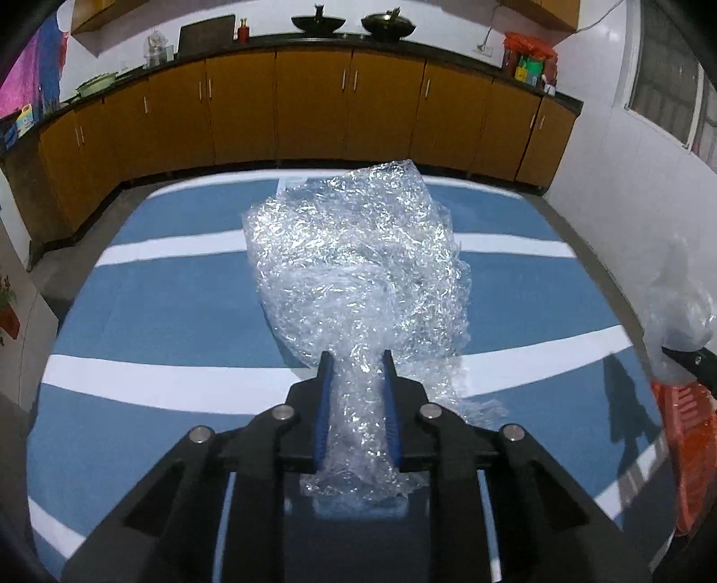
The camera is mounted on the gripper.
depth reading for the surface at 213,150	48.3 inches
the surface at 521,442 camera range	2.3 inches
the surface at 451,69 / the surface at 577,313 distance	57.7 inches
